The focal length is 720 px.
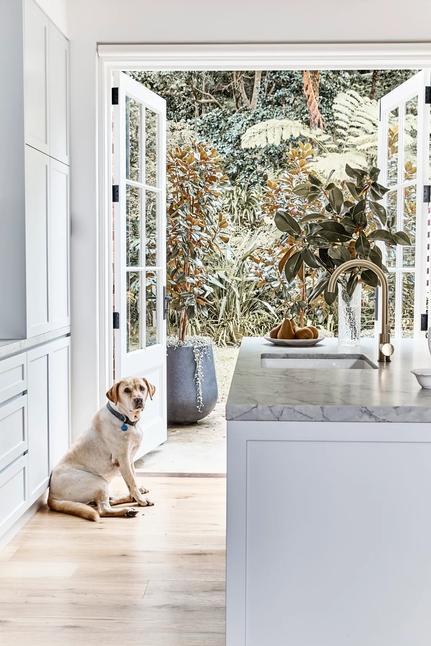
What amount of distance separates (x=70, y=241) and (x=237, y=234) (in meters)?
3.99

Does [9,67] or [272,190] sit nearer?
[9,67]

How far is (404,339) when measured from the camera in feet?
10.3

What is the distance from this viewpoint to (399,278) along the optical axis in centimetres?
427

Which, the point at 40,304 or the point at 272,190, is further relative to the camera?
the point at 272,190

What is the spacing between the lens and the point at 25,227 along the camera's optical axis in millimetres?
3225

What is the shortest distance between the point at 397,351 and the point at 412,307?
59.7 inches

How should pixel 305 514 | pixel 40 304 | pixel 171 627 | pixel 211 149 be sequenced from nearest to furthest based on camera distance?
pixel 305 514 < pixel 171 627 < pixel 40 304 < pixel 211 149

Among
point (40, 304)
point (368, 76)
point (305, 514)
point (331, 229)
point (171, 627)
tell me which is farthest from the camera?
point (368, 76)

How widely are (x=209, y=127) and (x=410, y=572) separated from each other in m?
7.17

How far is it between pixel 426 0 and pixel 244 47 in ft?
3.28

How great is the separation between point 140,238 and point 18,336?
1.31m

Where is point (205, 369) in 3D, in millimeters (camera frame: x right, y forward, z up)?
(-75, 5516, -355)

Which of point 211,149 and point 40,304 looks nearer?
point 40,304

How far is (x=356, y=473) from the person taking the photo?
1.65m

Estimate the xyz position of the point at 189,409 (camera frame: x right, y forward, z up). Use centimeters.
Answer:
(-20, 552, -67)

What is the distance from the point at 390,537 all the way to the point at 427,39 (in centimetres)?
305

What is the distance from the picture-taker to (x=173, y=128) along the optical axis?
8.03 metres

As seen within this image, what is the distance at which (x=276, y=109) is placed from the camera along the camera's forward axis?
818 centimetres

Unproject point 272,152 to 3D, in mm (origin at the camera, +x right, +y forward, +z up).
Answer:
(644, 8077, 1923)

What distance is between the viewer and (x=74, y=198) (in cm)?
399

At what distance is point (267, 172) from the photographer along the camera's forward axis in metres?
8.04

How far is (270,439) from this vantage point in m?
1.65
